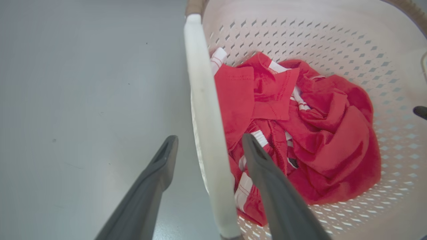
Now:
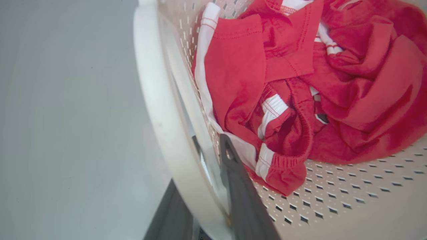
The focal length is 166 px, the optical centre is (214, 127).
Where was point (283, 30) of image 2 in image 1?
[269, 83]
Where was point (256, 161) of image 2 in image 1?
[235, 190]
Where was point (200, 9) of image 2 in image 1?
[211, 50]
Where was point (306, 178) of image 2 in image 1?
hidden
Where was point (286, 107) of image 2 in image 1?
[266, 142]
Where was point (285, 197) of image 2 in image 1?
[261, 227]
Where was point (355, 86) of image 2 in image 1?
[320, 135]
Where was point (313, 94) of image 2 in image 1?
[287, 138]
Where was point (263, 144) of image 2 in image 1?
[244, 173]
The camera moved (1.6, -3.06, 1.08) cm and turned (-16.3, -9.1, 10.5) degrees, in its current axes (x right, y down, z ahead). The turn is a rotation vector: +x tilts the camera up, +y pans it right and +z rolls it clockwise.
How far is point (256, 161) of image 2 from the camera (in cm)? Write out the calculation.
Match in image 1: (235, 190)
Lens distortion: small
Without the rotation = (235, 190) rotated by (16.3, 9.1, -10.5) degrees = (267, 134)
Shift in y = 134 − 161 = -27 px
Pixels from centre = 134 − 127 = 7 px
Depth = (focal length × move down − pixels from centre × move ahead) ÷ shift = (166 × (-3.06) − 7 × 1.08) ÷ (-27) = (-507.96 − 7.56) ÷ (-27) = -515.52 ÷ (-27) = 19.1 cm
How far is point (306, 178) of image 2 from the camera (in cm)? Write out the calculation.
Match in image 1: hidden, so can't triangulate
Depth ≈ 18.6 cm
